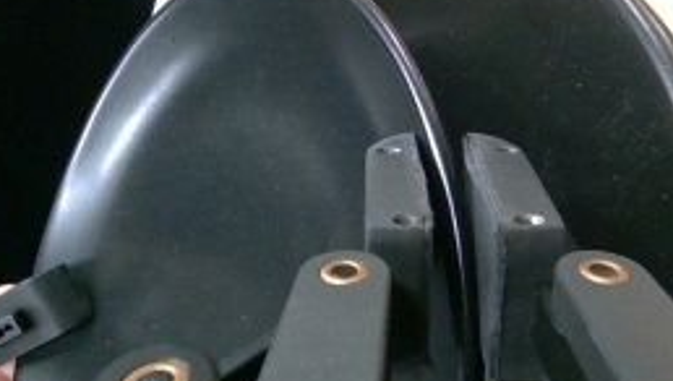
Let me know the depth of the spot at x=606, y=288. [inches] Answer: 2.4 in
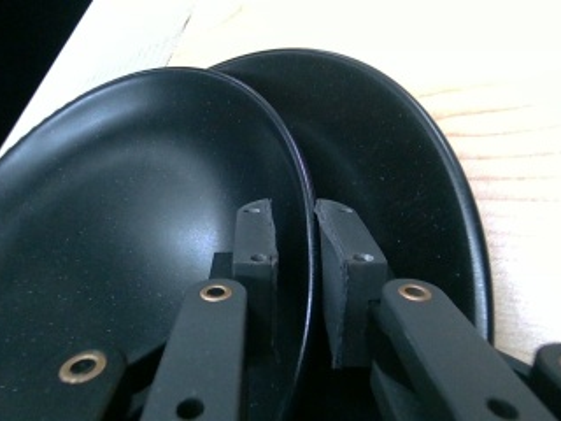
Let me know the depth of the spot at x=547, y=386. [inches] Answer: 2.1 in
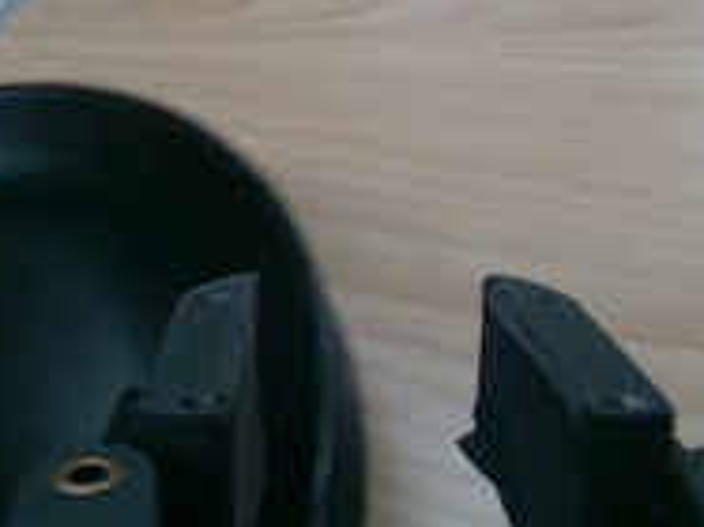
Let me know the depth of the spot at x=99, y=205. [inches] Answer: 7.9 in
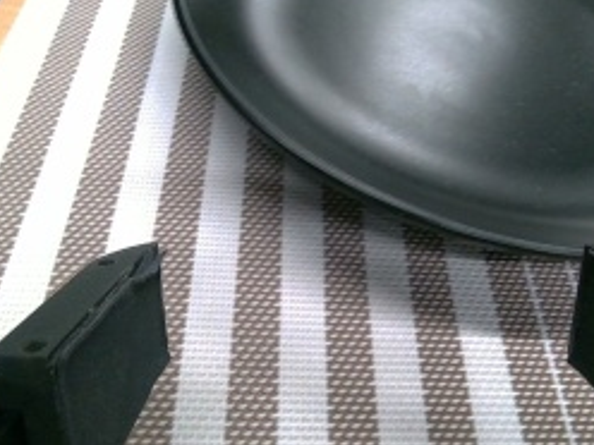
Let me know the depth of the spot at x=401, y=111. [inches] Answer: 6.7 in
